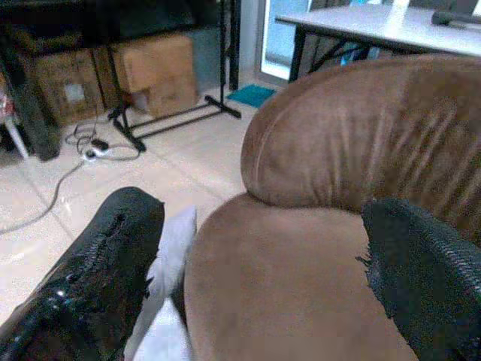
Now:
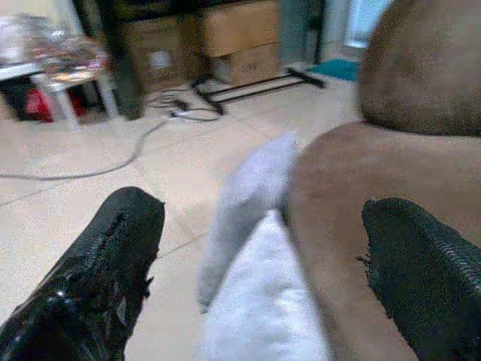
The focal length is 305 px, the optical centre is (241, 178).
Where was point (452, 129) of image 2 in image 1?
[314, 202]
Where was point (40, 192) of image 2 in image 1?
out of view
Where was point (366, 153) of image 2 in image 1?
[243, 239]
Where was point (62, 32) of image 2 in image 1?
out of view
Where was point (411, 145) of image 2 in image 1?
[279, 226]
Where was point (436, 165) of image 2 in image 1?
[291, 249]
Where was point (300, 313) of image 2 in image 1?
out of view
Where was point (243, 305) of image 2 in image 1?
out of view
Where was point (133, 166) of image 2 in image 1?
[50, 218]
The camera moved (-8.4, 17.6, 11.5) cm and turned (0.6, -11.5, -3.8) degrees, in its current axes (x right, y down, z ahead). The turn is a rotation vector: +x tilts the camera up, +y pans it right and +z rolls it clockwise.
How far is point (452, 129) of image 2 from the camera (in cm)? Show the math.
Match in image 1: (314, 202)
Lens distortion: small
Without the rotation = (314, 202) rotated by (-0.6, 11.5, 3.8) degrees = (381, 214)
Disparity in y = 214 − 129 = 85 px
Pixels from centre = 214 − 178 = 36 px
Depth = (focal length × move down − pixels from centre × move ahead) / disparity = (305 × 17.6 − 36 × 11.5) / 85 = (5368 − 414) / 85 = 4954 / 85 = 58.3 cm
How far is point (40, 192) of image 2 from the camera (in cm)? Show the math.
Match in image 1: out of view, so can't triangulate
Depth by eye ≈ 112.4 cm
